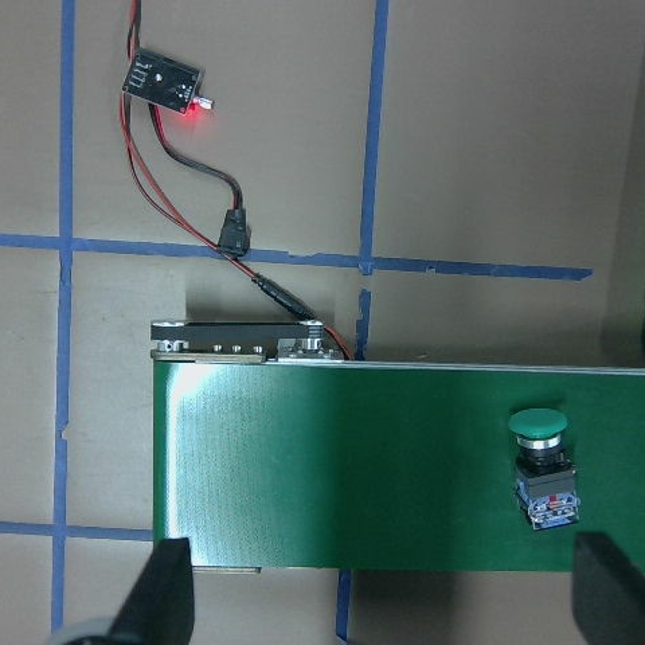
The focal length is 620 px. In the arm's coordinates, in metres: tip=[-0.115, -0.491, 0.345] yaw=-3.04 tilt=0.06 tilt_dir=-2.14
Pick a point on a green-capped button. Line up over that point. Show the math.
Green-capped button: at (535, 422)
Spot straight below the gripper: (335, 380)
Error right in the image ≈ 0.138 m
Error up in the image ≈ -0.031 m
Image right, in the arm's axes = (cos(yaw), sin(yaw)) = (cos(-3.04), sin(-3.04)) = (-0.995, -0.101)
Image up, in the arm's axes = (-sin(yaw), cos(yaw)) = (0.101, -0.995)
Move = error right × image right + error up × image up = 0.138 × (-0.995, -0.101) + (-0.031) × (0.101, -0.995) = (-0.140, 0.017) m
New position = tip + move = (-0.115, -0.491) + (-0.140, 0.017) = (-0.255, -0.474) m
Distance to move = √((-0.140)² + 0.017²) = 0.141 m
Already lined up (within 0.02 m)? 0.141 ≥ 0.02, so no
